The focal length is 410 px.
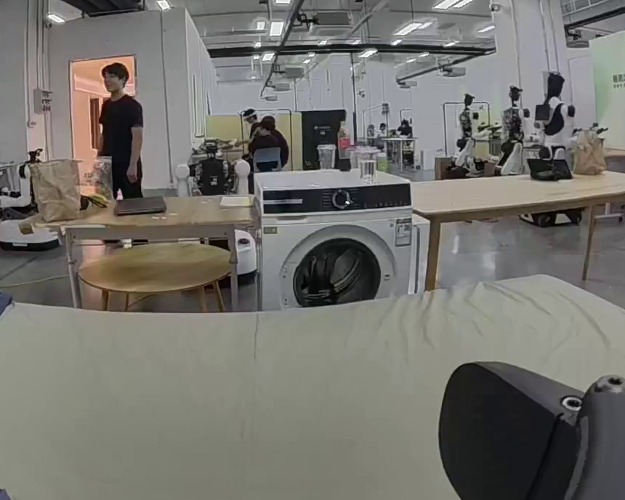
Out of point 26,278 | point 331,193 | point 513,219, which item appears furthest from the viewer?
point 513,219

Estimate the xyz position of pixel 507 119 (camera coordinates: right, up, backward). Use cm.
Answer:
(274.3, 160.3, -518.1)

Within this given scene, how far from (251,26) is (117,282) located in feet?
23.827

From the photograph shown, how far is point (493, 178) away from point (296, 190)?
54.31 inches

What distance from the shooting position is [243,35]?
734.1 centimetres

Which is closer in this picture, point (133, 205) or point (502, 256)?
point (133, 205)

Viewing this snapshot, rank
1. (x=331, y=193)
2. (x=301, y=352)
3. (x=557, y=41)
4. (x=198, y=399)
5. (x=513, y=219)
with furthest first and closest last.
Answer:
1. (x=557, y=41)
2. (x=513, y=219)
3. (x=331, y=193)
4. (x=301, y=352)
5. (x=198, y=399)

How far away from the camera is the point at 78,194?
59.04 inches

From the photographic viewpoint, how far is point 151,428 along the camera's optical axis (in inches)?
24.74

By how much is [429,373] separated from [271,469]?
0.389 m

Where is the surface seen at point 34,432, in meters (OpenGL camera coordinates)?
(-0.429, -0.333, -0.548)

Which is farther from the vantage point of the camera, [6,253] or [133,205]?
[6,253]

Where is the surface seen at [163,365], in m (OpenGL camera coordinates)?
(-0.303, -0.256, -0.832)

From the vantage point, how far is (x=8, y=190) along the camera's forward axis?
3413mm

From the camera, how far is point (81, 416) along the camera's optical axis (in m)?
0.620

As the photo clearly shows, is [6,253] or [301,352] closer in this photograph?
[301,352]

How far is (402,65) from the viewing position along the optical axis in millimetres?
7622

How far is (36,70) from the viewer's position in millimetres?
4828

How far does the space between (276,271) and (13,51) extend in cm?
576.3

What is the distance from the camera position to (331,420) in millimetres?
694

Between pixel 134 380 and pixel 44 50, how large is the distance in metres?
6.522

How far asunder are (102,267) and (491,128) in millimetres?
6334

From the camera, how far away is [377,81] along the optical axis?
7694mm
